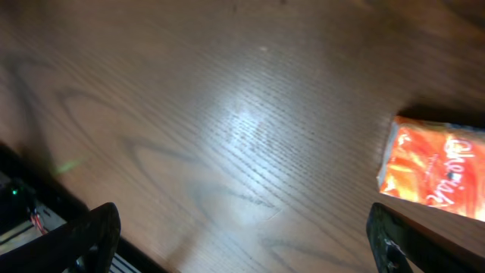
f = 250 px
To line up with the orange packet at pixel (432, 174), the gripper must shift right.
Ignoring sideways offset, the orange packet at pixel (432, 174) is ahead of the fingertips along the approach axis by 2.2 in.
